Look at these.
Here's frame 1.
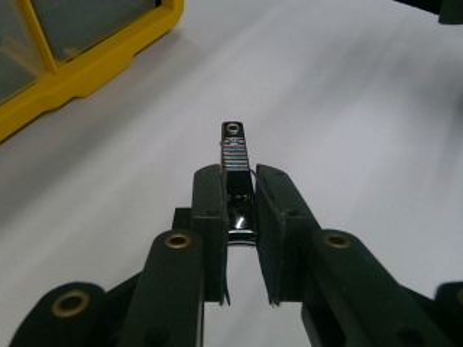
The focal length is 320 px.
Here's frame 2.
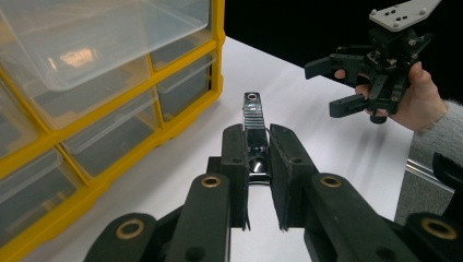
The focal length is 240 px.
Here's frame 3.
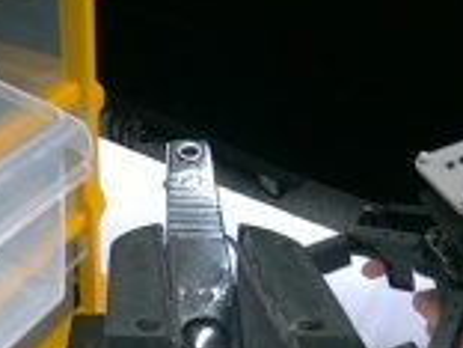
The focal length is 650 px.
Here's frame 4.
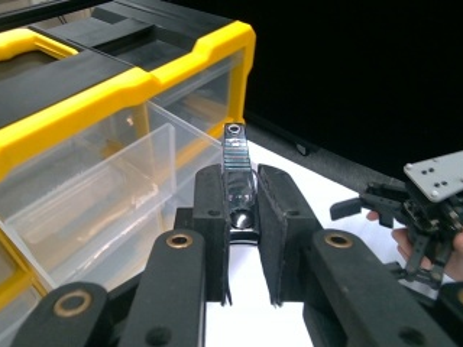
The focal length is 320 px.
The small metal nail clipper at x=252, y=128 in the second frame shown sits 10 cm from the camera.
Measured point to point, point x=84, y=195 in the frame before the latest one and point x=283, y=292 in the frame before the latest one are 34 cm apart.
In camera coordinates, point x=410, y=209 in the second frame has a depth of 106 cm.
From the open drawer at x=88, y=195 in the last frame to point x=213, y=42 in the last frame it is 16 cm.
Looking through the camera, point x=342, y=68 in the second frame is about 35 cm away.
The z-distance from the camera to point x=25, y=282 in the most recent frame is 20 cm.
